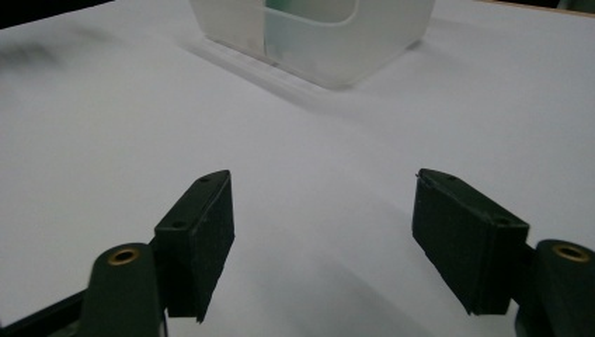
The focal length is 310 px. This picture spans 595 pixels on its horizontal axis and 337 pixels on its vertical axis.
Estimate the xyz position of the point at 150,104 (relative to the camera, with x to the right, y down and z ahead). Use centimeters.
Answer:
(-12.2, -5.3, 25.5)

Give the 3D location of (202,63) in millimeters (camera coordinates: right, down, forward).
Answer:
(-93, -103, 302)

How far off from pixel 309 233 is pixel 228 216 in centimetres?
6.9

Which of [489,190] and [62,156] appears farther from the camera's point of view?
[62,156]

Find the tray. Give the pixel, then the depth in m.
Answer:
(330, 42), 0.206 m

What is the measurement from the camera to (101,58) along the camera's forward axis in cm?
33.3

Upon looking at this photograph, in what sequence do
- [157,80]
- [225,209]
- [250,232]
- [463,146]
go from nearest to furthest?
[225,209] < [250,232] < [463,146] < [157,80]

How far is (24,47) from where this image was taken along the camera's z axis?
0.37 m

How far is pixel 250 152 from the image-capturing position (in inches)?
7.87

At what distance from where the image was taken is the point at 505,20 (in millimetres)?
306

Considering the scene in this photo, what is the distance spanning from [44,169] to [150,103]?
3.54 inches

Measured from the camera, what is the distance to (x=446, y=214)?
0.08 meters

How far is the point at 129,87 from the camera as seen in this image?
27.9cm

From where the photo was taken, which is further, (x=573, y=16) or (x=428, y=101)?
(x=573, y=16)

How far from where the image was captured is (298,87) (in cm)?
25.0

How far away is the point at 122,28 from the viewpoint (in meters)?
0.40

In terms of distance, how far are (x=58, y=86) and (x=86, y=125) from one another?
0.310 feet

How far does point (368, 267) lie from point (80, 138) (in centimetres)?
22.6
